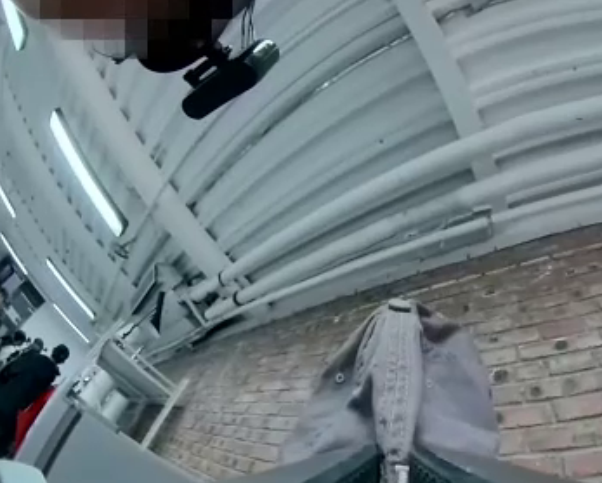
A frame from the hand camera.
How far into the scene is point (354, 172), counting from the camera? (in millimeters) That's 1426 millimeters.
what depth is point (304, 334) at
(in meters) Roughly 1.286 meters from the viewpoint.
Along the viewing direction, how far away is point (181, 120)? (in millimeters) Maybe 1823 millimeters.
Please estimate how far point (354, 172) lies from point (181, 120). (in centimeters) Roughly 125.3 centimeters in a straight line.
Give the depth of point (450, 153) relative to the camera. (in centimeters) Estimated at 82.4 centimeters.
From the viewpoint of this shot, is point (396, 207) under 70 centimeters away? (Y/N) N
